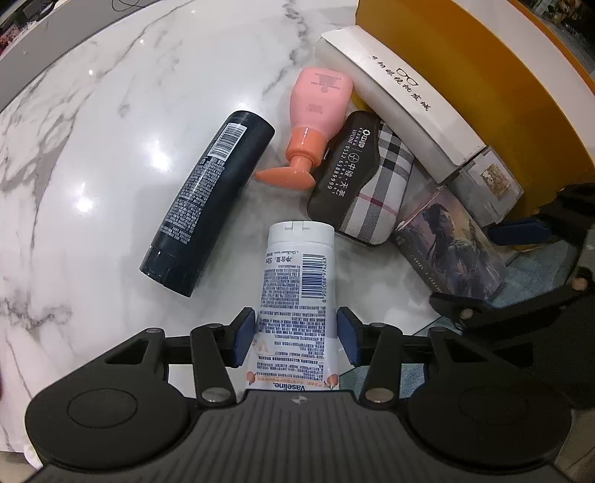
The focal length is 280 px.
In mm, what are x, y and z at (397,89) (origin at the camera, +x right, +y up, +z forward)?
(71, 116, 170)

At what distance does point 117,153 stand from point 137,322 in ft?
0.507

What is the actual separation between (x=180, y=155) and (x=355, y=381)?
22.0 cm

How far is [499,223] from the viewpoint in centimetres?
15.8

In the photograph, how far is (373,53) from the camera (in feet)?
0.584

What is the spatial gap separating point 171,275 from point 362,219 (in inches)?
4.93

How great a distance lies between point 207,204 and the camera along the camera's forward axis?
0.551ft

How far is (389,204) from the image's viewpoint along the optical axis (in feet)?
0.591

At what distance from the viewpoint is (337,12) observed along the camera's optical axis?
10.32 inches

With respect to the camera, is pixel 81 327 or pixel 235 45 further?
pixel 235 45

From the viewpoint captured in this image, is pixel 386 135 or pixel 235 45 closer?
pixel 386 135

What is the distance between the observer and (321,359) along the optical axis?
136mm

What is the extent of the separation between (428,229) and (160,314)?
0.196 m

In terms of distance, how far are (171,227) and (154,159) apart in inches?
3.52

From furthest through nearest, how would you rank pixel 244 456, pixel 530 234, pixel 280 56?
pixel 280 56 → pixel 530 234 → pixel 244 456

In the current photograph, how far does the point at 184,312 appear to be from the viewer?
18.1 cm

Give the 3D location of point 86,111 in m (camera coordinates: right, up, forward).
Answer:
(-0.245, 0.159, 0.222)

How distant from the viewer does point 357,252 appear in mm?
193

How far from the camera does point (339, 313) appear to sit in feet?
0.472

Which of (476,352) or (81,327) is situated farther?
(81,327)

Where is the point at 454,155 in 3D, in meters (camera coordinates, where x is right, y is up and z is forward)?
(0.105, 0.063, 0.160)

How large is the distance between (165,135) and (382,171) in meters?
0.185

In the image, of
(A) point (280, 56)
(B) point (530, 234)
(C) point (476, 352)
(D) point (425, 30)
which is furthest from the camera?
(A) point (280, 56)
